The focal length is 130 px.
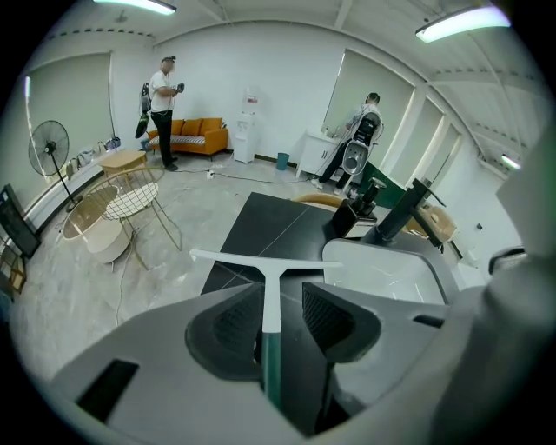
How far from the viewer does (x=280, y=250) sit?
0.236 m

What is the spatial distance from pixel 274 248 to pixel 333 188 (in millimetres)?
2255

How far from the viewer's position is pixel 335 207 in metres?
0.587

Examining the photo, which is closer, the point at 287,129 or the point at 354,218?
the point at 354,218

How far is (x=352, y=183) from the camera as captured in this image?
2.318 metres

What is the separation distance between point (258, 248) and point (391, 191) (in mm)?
2699

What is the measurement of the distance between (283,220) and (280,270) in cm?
13.7

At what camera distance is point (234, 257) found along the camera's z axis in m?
0.188

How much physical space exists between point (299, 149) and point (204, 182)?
1781 millimetres

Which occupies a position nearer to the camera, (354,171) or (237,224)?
(237,224)

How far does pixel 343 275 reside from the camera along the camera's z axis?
0.754 feet

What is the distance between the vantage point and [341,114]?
1.809m

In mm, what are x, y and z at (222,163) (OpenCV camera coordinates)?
(-981, -983, 2052)

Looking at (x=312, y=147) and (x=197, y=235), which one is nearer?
(x=197, y=235)

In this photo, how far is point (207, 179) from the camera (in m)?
1.640

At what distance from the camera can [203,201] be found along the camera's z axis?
1.334 m

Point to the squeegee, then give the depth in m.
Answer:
(266, 262), 0.190 m

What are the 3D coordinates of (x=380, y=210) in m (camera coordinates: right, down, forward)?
(1.821, -0.179, 2.010)
